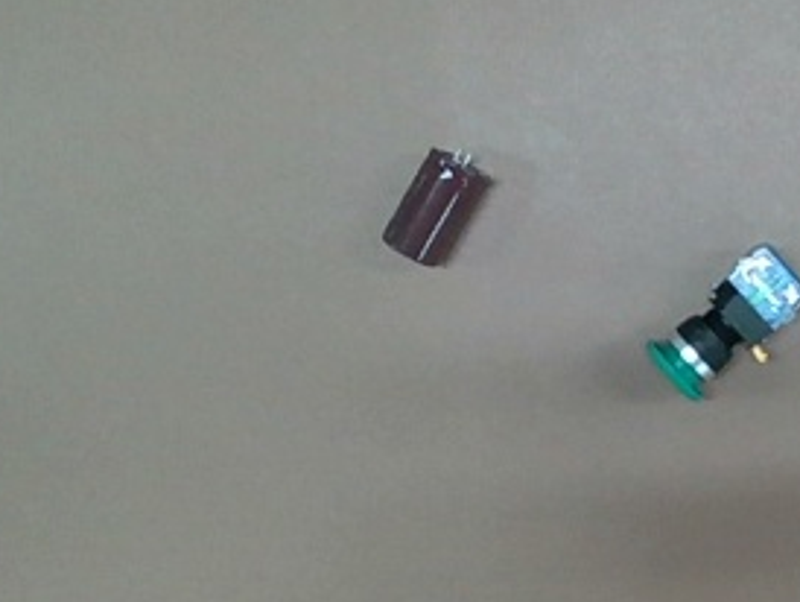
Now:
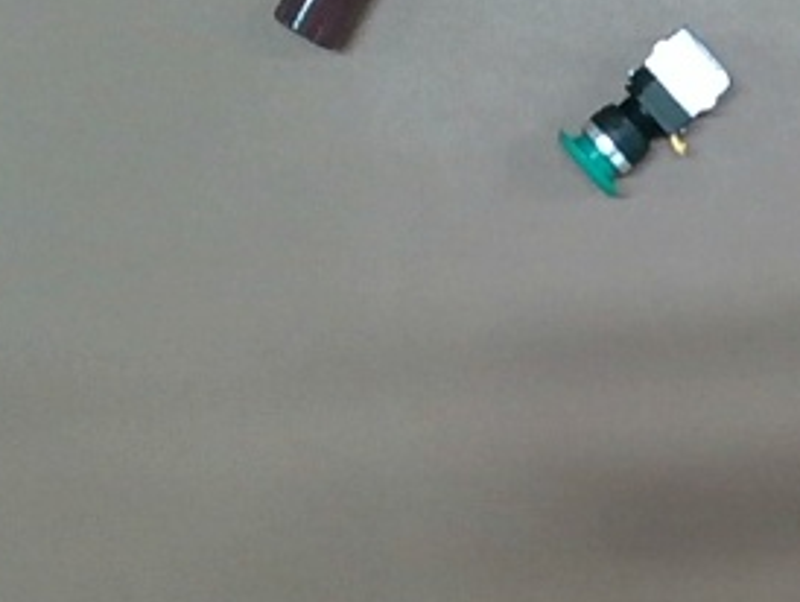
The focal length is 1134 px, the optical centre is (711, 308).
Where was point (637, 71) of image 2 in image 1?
[721, 285]
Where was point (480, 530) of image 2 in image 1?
out of view
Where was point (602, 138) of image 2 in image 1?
[687, 349]
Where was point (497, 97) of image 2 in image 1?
[588, 307]
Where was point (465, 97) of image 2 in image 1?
[557, 307]
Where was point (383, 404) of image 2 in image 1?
[478, 594]
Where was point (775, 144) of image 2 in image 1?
out of view
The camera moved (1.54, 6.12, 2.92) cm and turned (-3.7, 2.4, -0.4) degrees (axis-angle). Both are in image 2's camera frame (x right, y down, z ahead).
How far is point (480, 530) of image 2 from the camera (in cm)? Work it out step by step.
Same point in image 1: out of view, so can't triangulate
Depth by eye ~ 56.2 cm
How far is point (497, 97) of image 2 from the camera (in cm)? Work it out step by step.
Same point in image 1: (588, 307)
Lens distortion: small
Corrected for the turn = (588, 307) rotated by (3.7, -2.4, 0.4) degrees = (540, 232)
Disparity in y = 232 - 97 = 135 px
Pixels from centre = 232 - 308 = -76 px
Depth = (focal length * move down - pixels from centre * move ahead) / disparity = (1134 * 6.12 - (-76) * 2.92) / 135 = (6940.08 - (-221.92)) / 135 = 7162 / 135 = 53.1 cm
